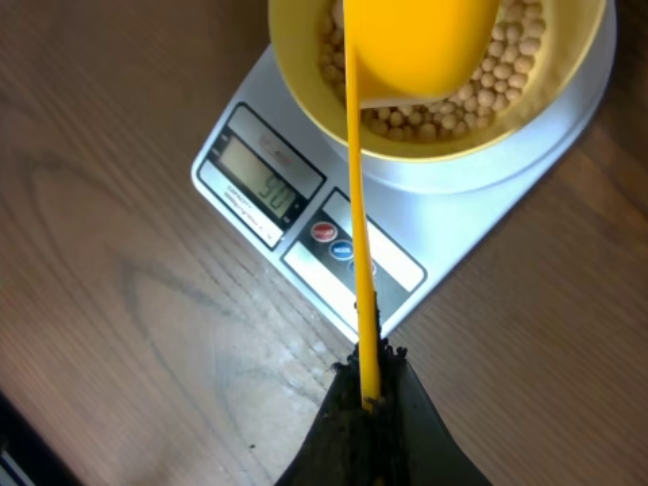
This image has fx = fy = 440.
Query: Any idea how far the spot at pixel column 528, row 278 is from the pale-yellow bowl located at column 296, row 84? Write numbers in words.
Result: six inches
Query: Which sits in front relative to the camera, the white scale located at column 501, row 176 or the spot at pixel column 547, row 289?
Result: the white scale located at column 501, row 176
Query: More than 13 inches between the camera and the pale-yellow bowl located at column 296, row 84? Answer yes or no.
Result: no
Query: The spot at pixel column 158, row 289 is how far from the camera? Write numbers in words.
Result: twelve inches
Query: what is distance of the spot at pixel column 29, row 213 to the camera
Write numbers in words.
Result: thirteen inches
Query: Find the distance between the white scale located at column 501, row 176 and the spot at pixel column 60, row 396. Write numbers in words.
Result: fourteen inches
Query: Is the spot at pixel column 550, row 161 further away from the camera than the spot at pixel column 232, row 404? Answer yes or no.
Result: no
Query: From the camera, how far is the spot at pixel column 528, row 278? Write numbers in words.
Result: nine inches
